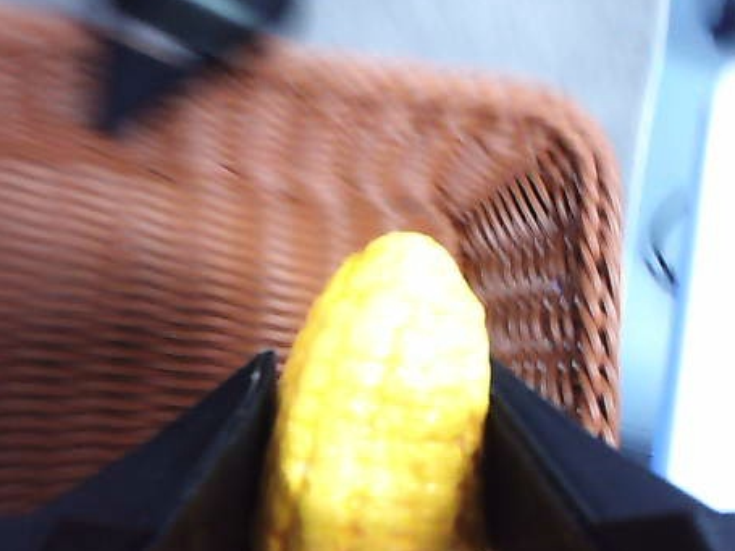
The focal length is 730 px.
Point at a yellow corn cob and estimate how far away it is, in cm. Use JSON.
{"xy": [369, 522], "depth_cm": 9.3}
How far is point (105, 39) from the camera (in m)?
0.217
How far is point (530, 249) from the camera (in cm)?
26.2
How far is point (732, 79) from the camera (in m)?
0.399
